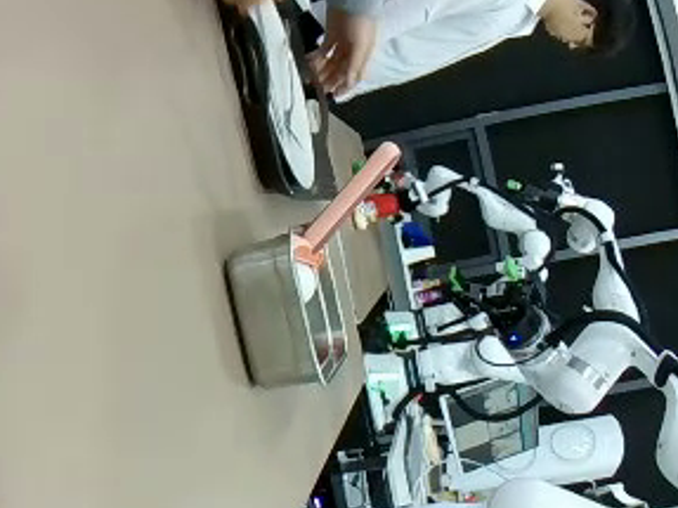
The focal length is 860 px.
point (270, 487) or point (112, 395) in front: point (112, 395)
distance between point (112, 433) and point (369, 428) (cm): 187.3
which farther point (112, 433) vs point (114, 178): point (114, 178)
depth diff point (369, 428) - point (251, 272) (cm): 158.6
depth reading for point (237, 254) (cm): 65.0
3D distance between point (112, 395) and point (237, 254) (cm): 25.7
